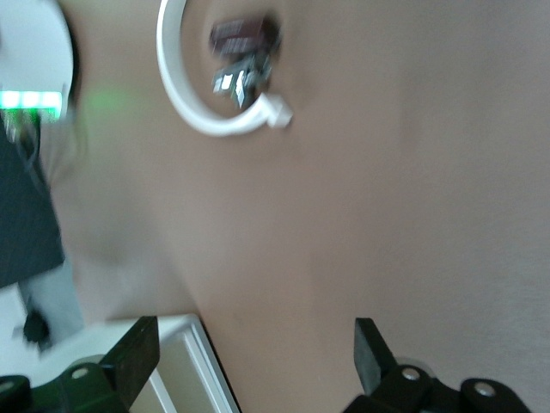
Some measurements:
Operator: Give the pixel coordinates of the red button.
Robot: I don't see any red button in this image.
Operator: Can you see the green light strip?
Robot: Yes
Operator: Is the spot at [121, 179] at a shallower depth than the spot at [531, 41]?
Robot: No
